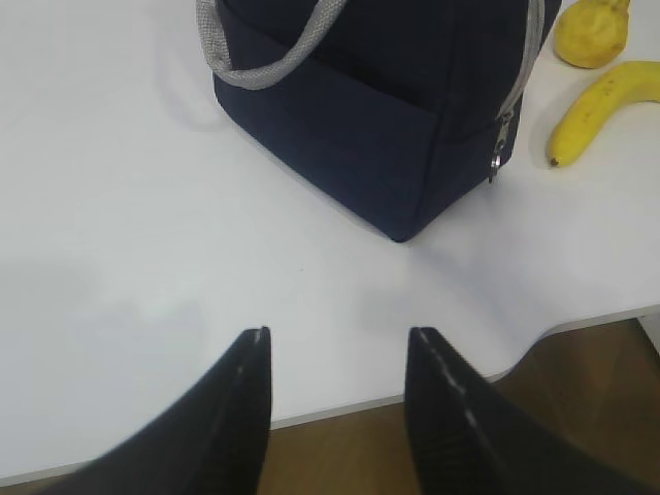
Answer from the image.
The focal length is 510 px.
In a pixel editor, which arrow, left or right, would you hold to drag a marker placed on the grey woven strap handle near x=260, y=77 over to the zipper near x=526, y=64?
right
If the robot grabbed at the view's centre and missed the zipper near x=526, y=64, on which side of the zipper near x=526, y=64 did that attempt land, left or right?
left
